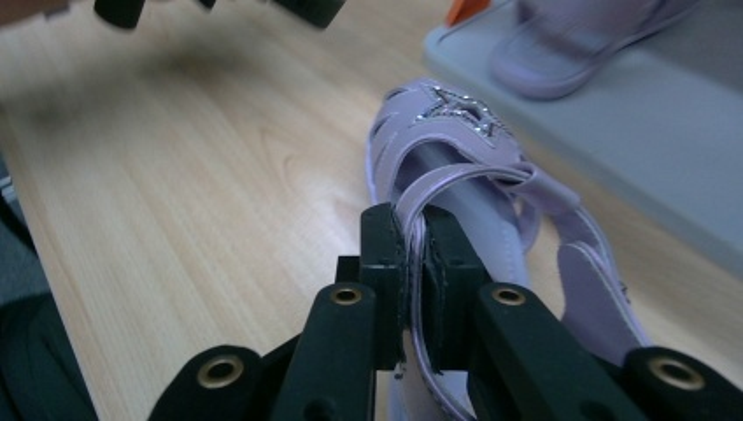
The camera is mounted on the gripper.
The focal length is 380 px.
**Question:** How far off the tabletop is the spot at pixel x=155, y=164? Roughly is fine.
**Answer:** Relative to the tabletop, the height of the spot at pixel x=155, y=164 is 0 mm.

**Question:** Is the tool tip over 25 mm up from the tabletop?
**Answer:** Yes.

